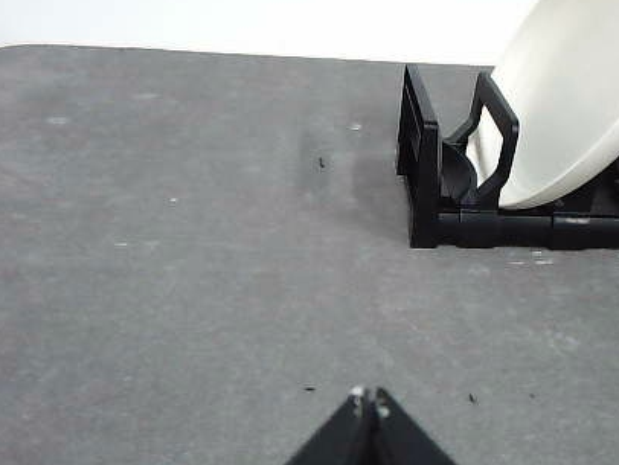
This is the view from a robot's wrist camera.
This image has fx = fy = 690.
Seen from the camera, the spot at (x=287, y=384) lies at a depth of 31.2 cm.
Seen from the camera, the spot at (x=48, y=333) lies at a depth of 34.3 cm.
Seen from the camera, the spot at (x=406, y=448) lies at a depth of 10.1 cm.
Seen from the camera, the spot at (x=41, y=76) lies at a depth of 67.8 cm.
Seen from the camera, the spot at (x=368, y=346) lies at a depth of 33.5 cm.
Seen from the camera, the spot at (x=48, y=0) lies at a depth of 74.8 cm.
